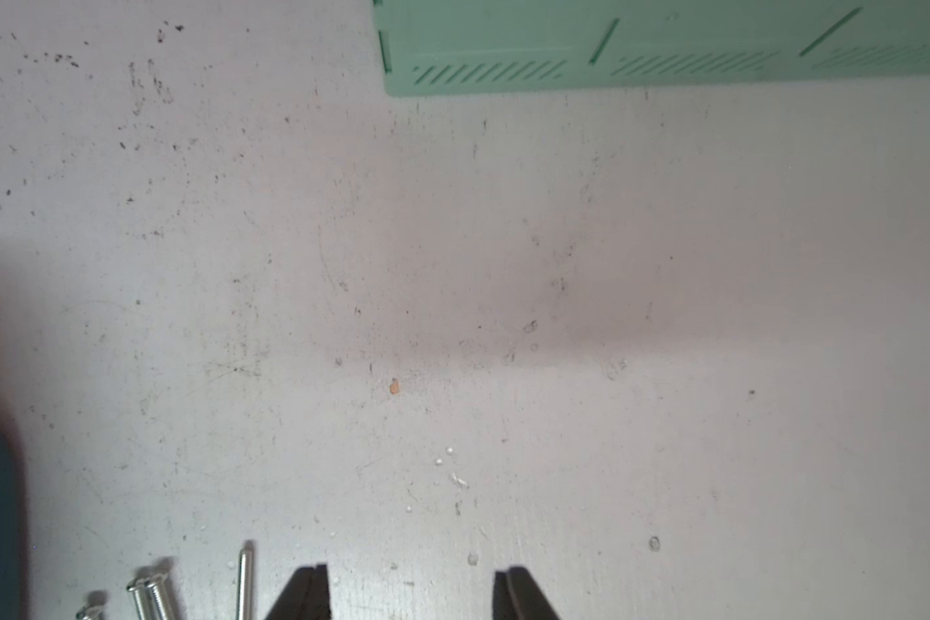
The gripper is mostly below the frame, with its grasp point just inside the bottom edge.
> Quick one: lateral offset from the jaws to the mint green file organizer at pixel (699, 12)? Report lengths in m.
Should be 0.093 metres to the right.
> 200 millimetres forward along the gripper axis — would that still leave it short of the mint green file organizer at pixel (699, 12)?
No.
